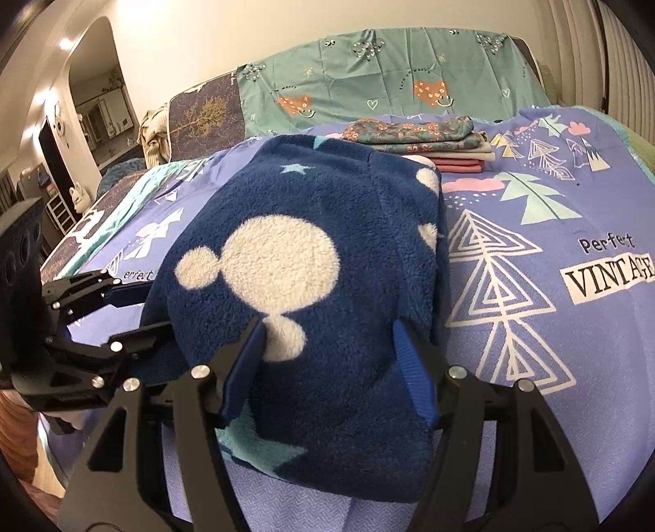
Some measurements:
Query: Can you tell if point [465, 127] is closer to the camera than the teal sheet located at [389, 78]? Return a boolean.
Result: True
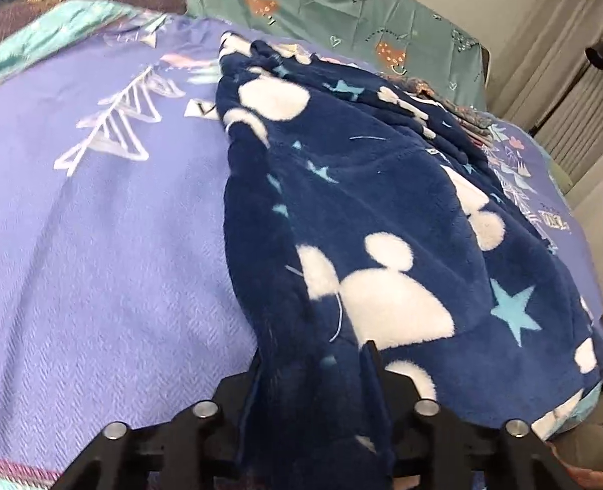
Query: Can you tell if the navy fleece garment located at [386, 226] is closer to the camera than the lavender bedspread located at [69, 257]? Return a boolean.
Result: False
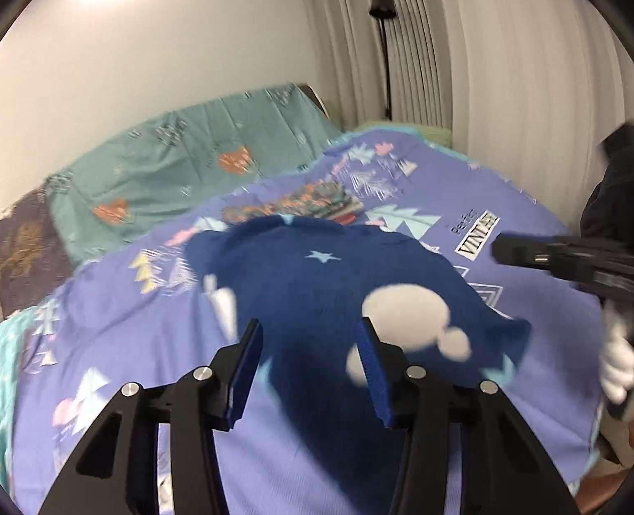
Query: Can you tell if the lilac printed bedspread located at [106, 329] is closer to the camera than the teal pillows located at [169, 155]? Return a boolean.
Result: True
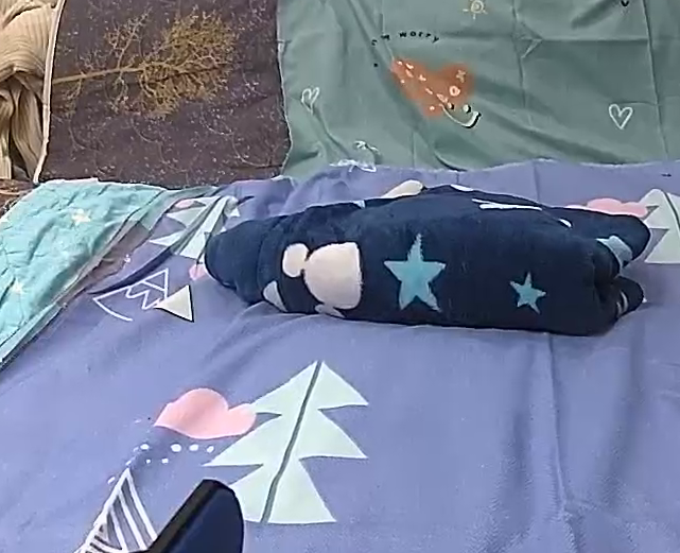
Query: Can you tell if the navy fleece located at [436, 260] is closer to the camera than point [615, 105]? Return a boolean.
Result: True
